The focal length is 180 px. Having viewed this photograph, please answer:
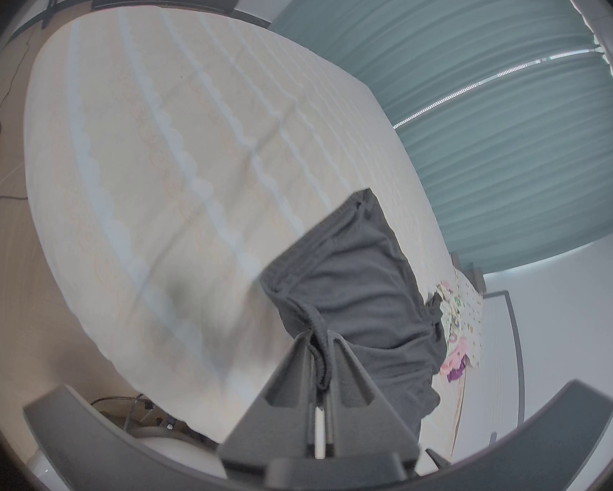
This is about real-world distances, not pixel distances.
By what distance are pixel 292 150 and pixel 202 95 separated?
13.6 cm

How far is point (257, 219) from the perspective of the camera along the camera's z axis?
18.0cm

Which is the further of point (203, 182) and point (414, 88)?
point (414, 88)

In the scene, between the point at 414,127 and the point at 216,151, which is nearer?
the point at 216,151

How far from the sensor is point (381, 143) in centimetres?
61.0

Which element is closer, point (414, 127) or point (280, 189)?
point (280, 189)

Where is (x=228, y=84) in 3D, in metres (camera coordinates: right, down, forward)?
(-0.108, -0.215, 0.187)

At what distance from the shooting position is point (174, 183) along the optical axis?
0.427ft

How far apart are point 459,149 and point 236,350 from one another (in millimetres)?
1768

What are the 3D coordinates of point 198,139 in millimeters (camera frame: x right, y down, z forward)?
(-107, -101, 150)

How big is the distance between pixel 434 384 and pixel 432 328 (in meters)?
0.229

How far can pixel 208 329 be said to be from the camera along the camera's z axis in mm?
124

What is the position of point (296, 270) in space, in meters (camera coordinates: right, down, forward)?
(-0.010, 0.026, 0.190)

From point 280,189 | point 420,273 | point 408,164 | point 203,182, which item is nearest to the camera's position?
point 203,182

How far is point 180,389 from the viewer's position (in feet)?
0.326

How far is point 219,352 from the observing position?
124 millimetres

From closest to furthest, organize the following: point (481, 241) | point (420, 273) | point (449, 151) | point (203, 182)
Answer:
point (203, 182), point (420, 273), point (449, 151), point (481, 241)

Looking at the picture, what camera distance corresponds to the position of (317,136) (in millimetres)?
295

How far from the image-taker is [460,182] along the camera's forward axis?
1.188 metres

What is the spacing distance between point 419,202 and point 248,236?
2.967 ft

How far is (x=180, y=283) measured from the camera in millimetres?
120

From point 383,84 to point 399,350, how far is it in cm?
175.3

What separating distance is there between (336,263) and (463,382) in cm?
146.4
